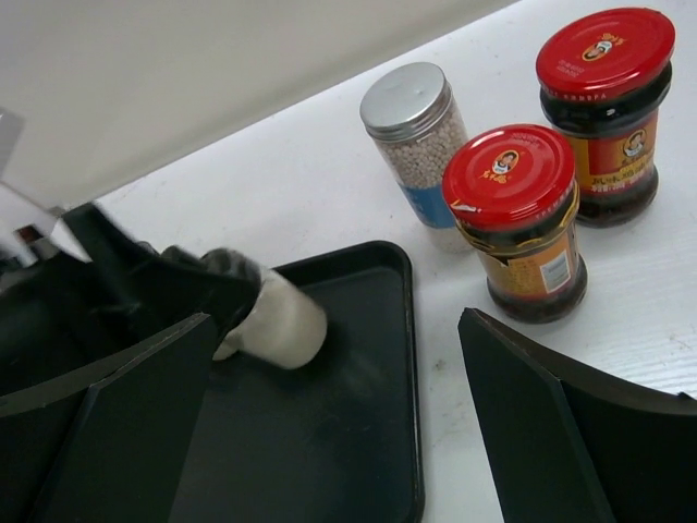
[request] Pixel (43, 300) is how far from the camera? In cm, please. Number only.
[reply] 19.1
[request] Pixel (635, 35) is how far from the camera? In cm, please. Number only.
[reply] 22.2
[request] Pixel (249, 307) is how far from the camera? In cm, please. Number only.
[reply] 29.5
[request] Pixel (43, 415) is how far from the camera? In cm, please. Number only.
[reply] 6.8
[request] Pixel (504, 301) is how far from the camera? In cm, please. Number only.
[reply] 29.2
[request] Pixel (422, 410) is how far from the camera? In cm, please. Number only.
[reply] 31.1
[request] How far from the camera would you say pixel (192, 156) is? In cm, please. Number only.
[reply] 69.0
